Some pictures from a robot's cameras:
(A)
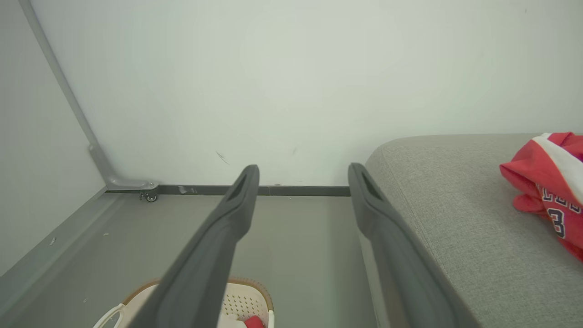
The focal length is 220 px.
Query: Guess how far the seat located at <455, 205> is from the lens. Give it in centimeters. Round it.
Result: 31 cm or so.
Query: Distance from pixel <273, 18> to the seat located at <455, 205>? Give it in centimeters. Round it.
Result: 58 cm
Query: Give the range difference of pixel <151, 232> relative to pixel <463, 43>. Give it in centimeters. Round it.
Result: by 24 cm
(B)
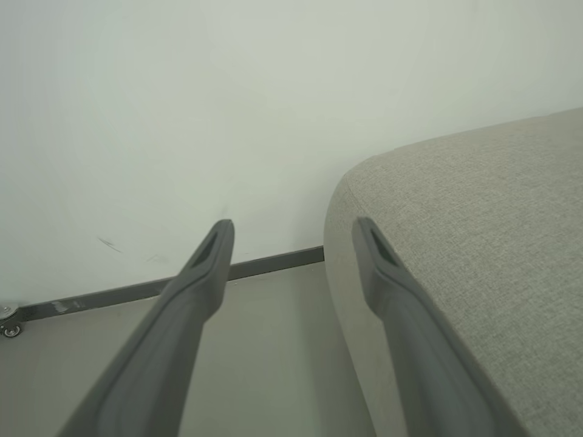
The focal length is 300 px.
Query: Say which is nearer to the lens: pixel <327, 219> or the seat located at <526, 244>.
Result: The seat located at <526, 244>, I think.
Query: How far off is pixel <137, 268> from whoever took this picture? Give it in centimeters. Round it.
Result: The depth is 72 cm.
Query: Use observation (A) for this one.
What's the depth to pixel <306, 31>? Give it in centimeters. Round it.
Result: 59 cm or so.
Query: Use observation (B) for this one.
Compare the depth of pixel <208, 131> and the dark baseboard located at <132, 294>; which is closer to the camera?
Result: That's pixel <208, 131>.
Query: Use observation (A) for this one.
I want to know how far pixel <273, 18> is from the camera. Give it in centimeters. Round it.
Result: 58 cm.
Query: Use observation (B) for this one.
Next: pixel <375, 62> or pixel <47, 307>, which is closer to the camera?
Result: It looks like pixel <375, 62> is nearer.
